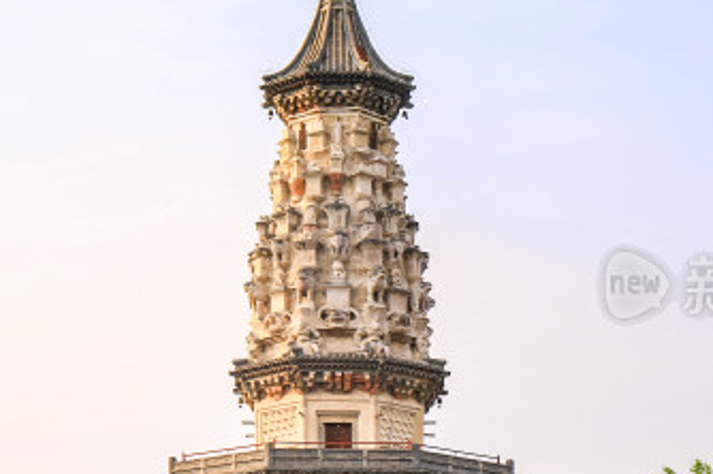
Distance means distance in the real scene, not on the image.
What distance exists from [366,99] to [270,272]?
484cm

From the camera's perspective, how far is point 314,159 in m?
46.6

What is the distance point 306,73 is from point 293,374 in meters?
7.52

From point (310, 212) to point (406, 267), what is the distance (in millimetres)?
2674

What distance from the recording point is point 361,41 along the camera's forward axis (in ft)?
156

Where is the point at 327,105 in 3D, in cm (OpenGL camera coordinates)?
(-71, 320, -4681)

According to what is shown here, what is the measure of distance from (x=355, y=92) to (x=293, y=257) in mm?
4329

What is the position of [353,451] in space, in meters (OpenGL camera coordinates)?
(-0.07, -4.76, -42.40)

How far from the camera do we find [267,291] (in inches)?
1811

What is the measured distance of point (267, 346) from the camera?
45412 millimetres

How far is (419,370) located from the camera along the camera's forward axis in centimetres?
4496

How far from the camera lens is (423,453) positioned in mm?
42629

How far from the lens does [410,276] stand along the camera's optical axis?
151ft

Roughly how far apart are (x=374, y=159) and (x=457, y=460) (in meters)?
7.94

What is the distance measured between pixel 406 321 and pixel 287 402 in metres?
3.48

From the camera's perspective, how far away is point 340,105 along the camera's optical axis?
46.8 m

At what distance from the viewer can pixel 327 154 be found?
153ft

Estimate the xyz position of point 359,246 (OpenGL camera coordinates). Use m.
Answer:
(0.07, -0.23, -45.87)
